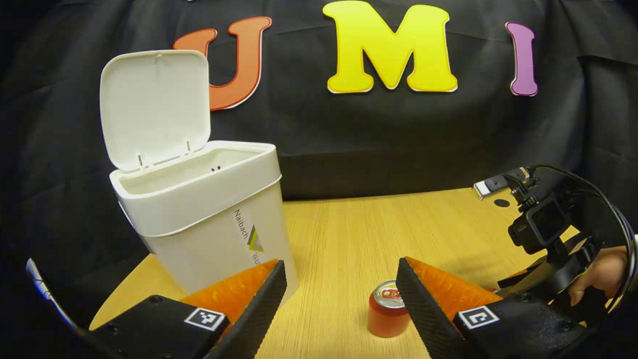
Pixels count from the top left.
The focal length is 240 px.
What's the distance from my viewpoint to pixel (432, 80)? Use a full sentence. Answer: The z-distance from the camera to pixel (432, 80) is 46.8 centimeters.
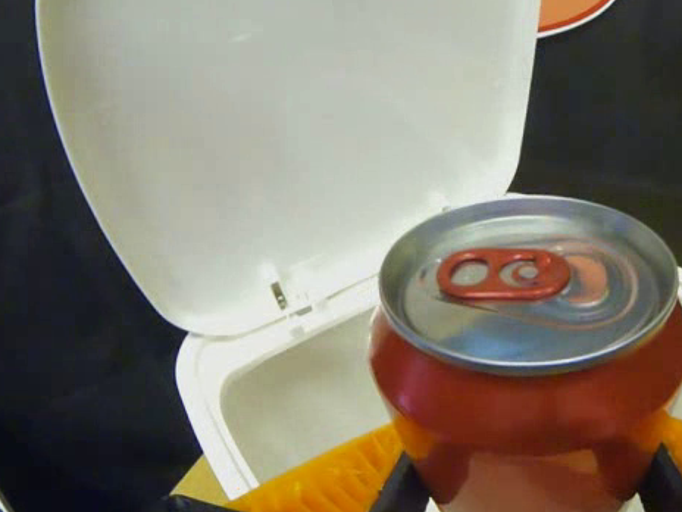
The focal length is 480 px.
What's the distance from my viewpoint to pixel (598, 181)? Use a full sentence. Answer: The z-distance from the camera to pixel (598, 181) is 37.1 centimeters.
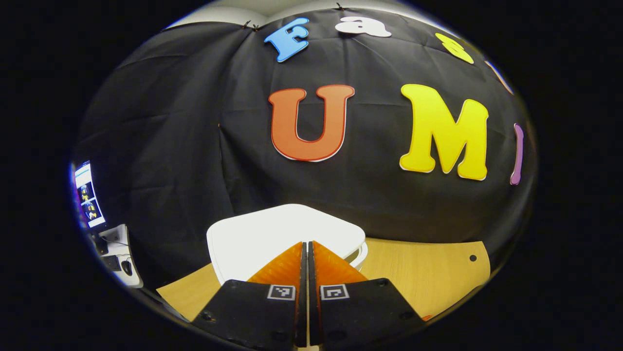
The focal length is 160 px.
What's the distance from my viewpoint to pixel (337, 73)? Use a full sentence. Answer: The z-distance from the camera to pixel (337, 73) is 38.3 centimeters.
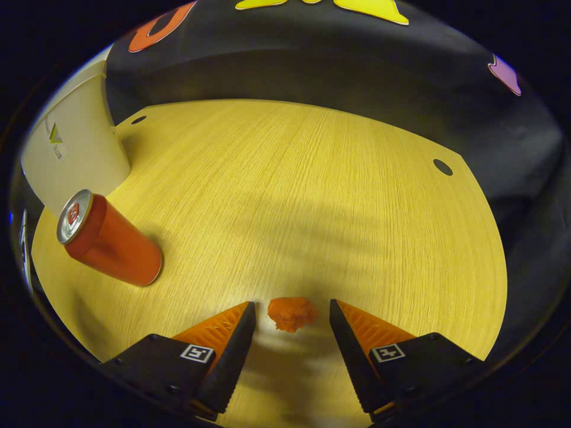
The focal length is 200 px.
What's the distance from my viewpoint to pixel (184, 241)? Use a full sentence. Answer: The z-distance from the camera to pixel (184, 241) is 17.8 centimeters.
